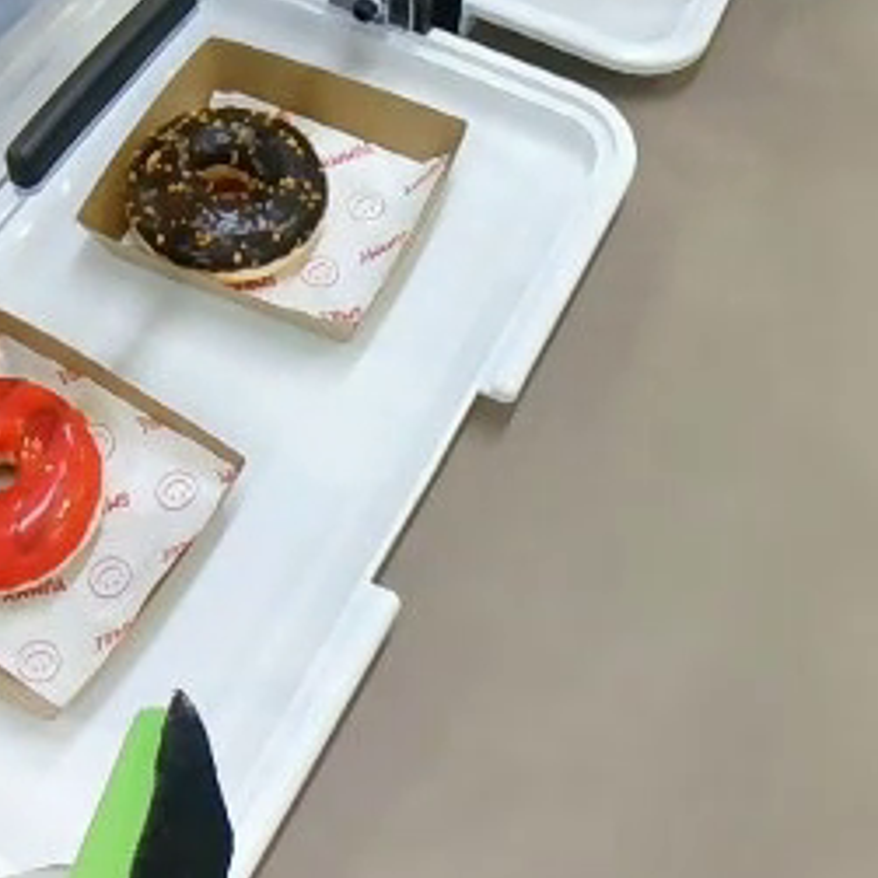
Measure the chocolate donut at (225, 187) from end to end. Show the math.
Physical size: about 9.0 cm
Endpoints: (131, 192), (327, 192)
Size in the image = 327 - 131 = 196 px
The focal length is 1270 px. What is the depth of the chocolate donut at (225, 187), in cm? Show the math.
Depth = focal length * physical size / size in the image = 1270 * 9.0 / 196 = 58.3 cm
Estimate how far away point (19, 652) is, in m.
0.47
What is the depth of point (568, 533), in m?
0.53
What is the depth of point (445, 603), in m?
0.51
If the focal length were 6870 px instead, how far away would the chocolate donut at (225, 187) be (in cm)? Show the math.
Depth = focal length * physical size / size in the image = 6870 * 9.0 / 196 = 315.5 cm
